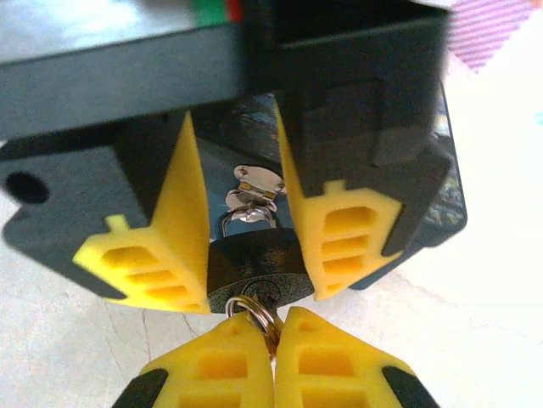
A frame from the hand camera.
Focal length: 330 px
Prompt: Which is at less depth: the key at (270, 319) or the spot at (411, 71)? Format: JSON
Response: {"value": "spot at (411, 71)"}

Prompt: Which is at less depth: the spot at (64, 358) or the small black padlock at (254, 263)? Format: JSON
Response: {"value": "small black padlock at (254, 263)"}

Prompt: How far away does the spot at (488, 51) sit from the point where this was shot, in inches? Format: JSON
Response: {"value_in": 16.5}

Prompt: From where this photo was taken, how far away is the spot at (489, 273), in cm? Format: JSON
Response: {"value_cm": 23.0}

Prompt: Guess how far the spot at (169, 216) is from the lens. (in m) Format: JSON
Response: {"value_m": 0.068}

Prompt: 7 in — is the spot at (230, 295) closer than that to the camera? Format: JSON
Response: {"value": true}

